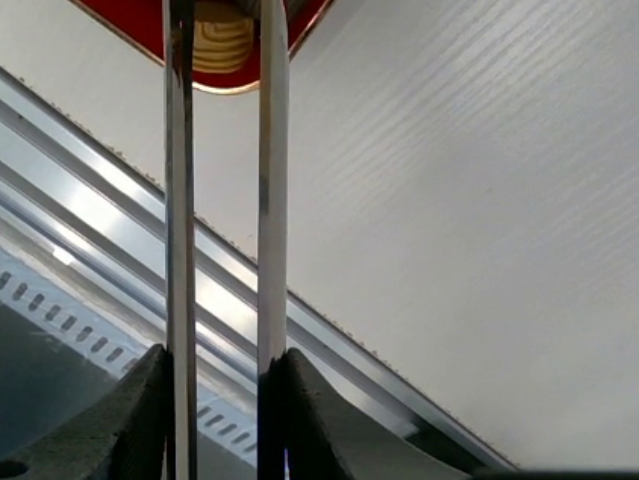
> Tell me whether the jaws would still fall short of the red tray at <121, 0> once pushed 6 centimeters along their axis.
Yes.
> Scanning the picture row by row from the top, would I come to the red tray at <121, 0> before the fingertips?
Yes.
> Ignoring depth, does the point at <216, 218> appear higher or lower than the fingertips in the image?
Higher.
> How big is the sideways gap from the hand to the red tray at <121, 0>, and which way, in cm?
Left by 3.9 centimeters.
